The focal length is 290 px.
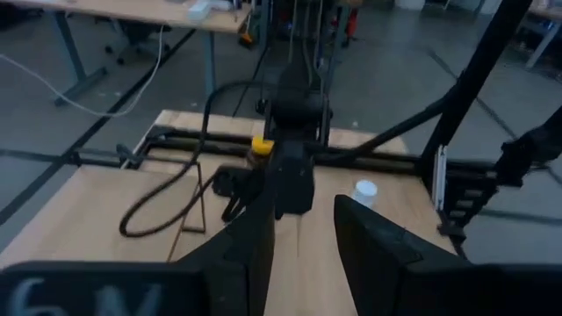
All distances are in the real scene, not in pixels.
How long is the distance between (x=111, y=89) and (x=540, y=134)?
9.795 ft

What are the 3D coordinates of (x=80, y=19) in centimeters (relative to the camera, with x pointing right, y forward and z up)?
(-277.6, 385.3, 193.2)

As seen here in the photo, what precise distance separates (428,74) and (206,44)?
306.7 cm

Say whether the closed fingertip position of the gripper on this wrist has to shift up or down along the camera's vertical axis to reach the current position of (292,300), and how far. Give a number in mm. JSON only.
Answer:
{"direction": "down", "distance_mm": 219}

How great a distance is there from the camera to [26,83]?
8.255 ft

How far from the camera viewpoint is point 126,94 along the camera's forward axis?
8.414ft

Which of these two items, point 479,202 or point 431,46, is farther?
point 431,46

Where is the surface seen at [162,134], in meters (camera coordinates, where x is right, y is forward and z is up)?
(-0.329, 0.771, 0.071)

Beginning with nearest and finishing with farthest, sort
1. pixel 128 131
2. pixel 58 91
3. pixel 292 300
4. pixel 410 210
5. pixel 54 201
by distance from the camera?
pixel 54 201 < pixel 292 300 < pixel 410 210 < pixel 128 131 < pixel 58 91

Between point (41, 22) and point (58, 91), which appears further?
point (41, 22)

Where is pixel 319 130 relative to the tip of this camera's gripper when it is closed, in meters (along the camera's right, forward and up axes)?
(0.037, 0.261, 0.058)

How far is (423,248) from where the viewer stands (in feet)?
0.216

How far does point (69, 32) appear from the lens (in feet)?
7.895

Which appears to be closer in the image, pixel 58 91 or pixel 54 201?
pixel 54 201

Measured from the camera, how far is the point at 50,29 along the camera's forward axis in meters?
3.504

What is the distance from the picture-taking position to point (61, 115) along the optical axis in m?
2.213

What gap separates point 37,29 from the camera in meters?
3.450

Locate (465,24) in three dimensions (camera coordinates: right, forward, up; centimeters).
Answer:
(380.2, 584.7, 284.0)

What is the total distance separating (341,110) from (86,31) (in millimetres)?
3370

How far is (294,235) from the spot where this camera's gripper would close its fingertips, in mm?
493

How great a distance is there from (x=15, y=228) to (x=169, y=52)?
2.514 m

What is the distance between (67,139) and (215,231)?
2.036 metres

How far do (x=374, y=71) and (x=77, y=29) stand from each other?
3.848 meters

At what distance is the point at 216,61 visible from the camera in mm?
3308

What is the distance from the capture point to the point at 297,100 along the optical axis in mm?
356

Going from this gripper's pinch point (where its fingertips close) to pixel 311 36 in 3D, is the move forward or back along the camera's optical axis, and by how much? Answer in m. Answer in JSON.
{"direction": "forward", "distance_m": 0.284}

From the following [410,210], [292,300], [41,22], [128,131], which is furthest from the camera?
[41,22]
